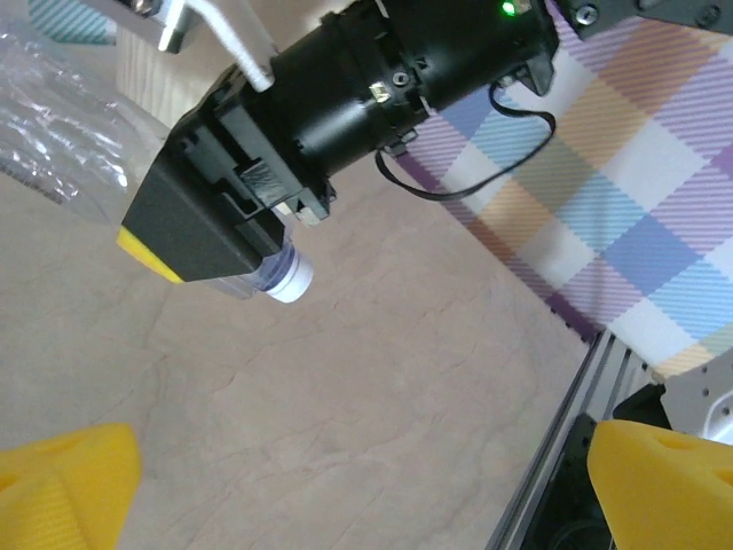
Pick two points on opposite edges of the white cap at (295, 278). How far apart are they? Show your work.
Real size ≈ 2.9 cm
Edge pixels: (280, 301), (308, 259)
Size in the image = sqrt((308 - 280)^2 + (301 - 259)^2) = 50 px
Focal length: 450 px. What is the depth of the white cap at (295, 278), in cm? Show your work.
Depth = focal length * real size / size in the image = 450 * 2.9 / 50 = 26.1 cm
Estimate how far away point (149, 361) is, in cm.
33.9
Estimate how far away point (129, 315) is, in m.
0.355
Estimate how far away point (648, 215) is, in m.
0.606
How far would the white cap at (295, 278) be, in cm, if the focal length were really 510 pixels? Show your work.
Depth = focal length * real size / size in the image = 510 * 2.9 / 50 = 29.6 cm
